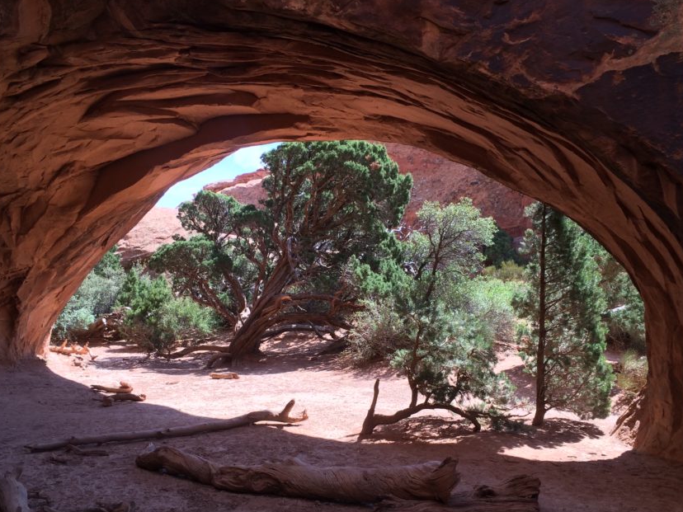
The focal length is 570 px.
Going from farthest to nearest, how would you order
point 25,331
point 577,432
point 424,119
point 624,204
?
point 25,331 → point 577,432 → point 424,119 → point 624,204

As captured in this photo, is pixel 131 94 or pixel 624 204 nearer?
pixel 624 204

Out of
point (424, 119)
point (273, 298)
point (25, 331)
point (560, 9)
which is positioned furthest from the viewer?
point (273, 298)

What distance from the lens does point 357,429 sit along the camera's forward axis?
8.24 m

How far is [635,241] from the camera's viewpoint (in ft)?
19.2

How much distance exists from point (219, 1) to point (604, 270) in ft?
40.8

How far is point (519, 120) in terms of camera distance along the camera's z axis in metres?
4.97

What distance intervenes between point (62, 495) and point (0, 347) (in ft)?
22.8

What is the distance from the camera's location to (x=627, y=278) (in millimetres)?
13471

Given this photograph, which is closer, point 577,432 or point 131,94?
point 131,94

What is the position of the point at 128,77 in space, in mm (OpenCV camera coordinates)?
(-2334, -1956, 6453)

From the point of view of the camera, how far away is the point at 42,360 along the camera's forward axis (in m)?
11.2

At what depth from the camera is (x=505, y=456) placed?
21.7ft

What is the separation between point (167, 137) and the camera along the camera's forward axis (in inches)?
327

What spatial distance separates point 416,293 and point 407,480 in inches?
185

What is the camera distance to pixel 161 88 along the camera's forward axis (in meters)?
6.73

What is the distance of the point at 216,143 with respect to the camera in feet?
27.7

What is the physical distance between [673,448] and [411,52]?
4881 millimetres

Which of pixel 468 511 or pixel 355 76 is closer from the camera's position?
pixel 468 511

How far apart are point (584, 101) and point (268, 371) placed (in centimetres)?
1295

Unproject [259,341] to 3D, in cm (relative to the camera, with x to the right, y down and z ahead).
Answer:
(-249, 262, 1740)

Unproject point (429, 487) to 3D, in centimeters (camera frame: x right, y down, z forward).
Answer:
(64, 169, 408)

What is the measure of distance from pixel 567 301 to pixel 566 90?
5195mm
